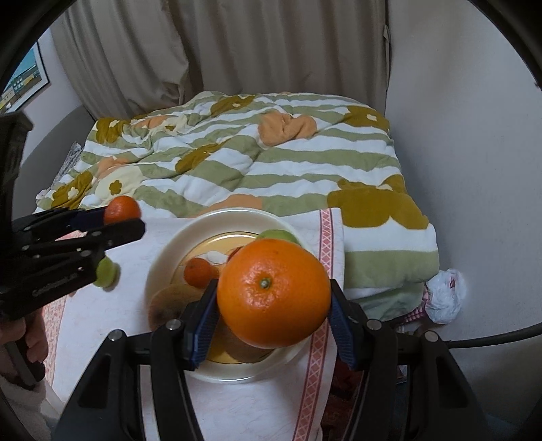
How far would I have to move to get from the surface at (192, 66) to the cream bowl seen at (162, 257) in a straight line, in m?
1.257 m
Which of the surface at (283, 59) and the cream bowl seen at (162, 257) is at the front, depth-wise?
the cream bowl seen at (162, 257)
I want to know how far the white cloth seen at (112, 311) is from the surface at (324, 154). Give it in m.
0.682 m
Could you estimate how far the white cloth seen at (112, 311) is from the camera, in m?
0.228 m
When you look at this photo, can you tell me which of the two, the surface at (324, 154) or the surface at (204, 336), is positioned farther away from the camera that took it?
the surface at (324, 154)
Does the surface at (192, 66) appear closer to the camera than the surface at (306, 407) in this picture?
no
